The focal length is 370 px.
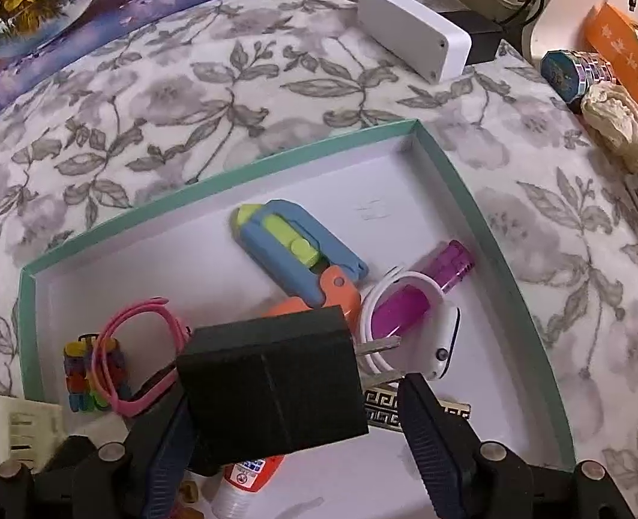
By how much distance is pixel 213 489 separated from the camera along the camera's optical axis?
0.165 metres

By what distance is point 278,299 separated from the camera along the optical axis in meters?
0.206

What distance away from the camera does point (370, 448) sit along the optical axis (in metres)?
0.173

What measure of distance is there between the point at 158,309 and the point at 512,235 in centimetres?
21.9

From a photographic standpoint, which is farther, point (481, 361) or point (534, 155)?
point (534, 155)

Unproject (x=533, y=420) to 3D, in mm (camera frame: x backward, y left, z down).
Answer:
(-170, -124, 88)

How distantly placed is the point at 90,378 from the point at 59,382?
0.215 ft

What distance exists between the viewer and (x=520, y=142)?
0.246 m

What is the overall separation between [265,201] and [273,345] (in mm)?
147

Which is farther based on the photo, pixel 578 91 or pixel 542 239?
pixel 578 91

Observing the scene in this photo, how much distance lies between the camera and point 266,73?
0.282 m

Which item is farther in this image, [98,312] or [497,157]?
[497,157]

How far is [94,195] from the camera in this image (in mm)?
246

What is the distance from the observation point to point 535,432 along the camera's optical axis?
0.549 ft

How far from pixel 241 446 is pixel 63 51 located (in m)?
0.476

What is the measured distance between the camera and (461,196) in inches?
8.00

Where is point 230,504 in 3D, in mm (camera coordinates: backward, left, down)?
(-149, 43, 121)

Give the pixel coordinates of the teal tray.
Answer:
(467, 208)
